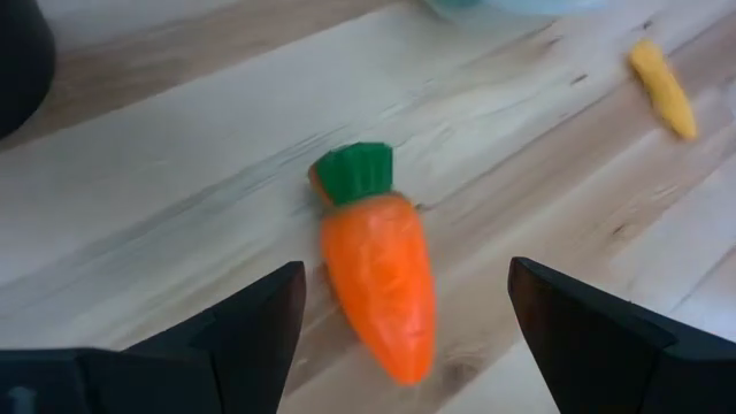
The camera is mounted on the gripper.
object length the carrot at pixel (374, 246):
3.6 inches
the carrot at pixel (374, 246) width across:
1.4 inches
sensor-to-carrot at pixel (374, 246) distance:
5.1 inches
